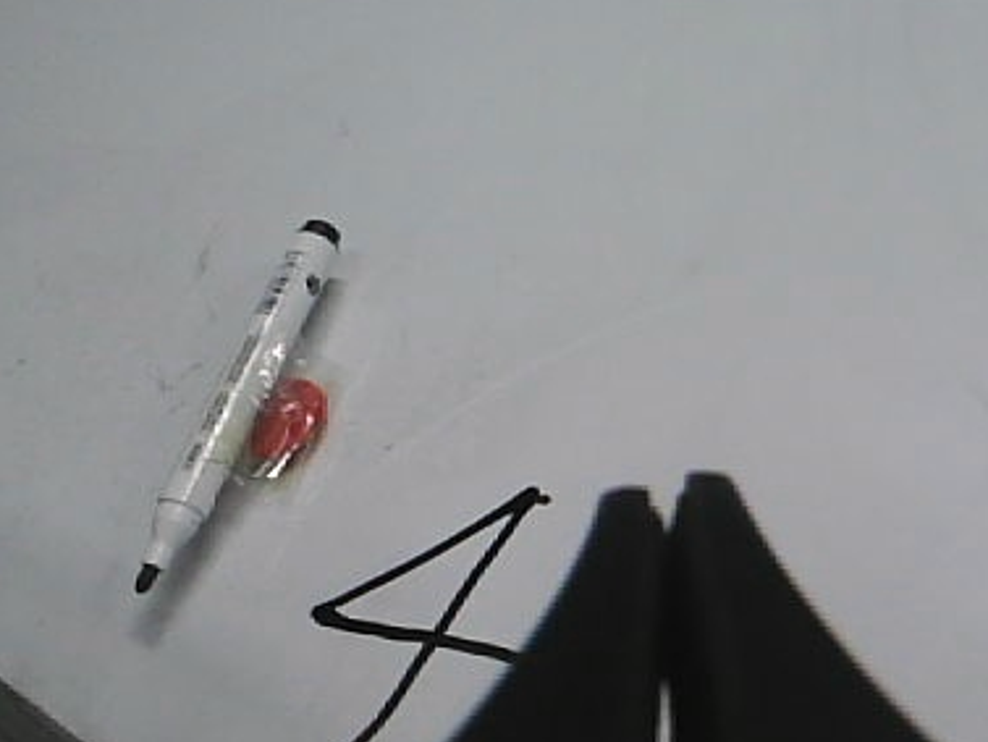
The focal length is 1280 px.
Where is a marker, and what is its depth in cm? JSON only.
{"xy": [300, 281], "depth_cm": 40.2}
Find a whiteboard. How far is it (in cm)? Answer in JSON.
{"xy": [858, 121], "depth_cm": 40.6}
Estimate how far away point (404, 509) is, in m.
0.360
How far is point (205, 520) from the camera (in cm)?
38.0
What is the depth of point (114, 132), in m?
0.519
